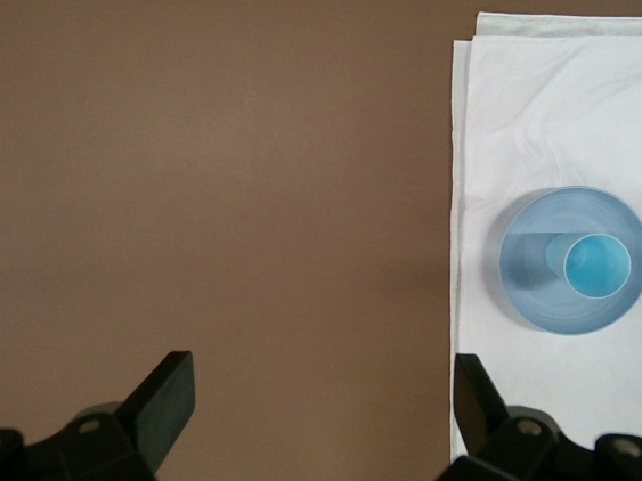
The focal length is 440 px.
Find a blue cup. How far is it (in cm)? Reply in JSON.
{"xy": [592, 261], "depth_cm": 54.5}
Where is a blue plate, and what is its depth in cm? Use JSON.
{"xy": [544, 299], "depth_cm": 59.1}
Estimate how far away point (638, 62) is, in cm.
56.4
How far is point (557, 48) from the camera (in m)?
0.57
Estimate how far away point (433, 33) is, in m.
0.57
